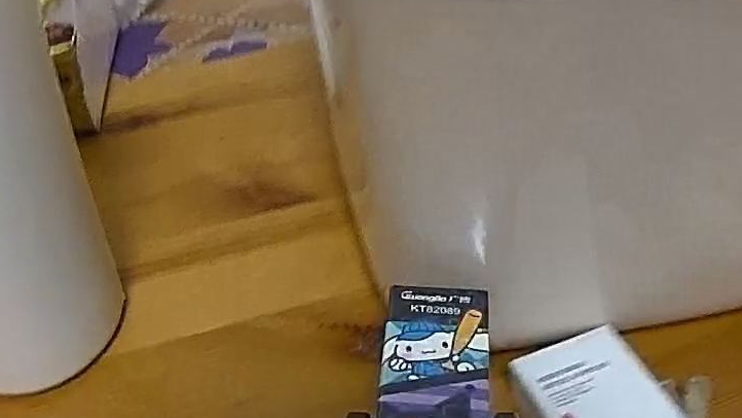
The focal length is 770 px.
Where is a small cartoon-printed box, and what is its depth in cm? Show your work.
Location: (435, 339)
Edges: (378, 399), (490, 403)
Size in the image = sqrt((490 - 378)**2 + (403 - 399)**2) = 112 px
Actual size ~ 2.1 cm
Depth = focal length * actual size / size in the image = 770 * 2.1 / 112 = 14.4 cm
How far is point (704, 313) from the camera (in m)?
0.218
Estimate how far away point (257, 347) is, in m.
0.216
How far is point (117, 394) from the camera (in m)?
0.202
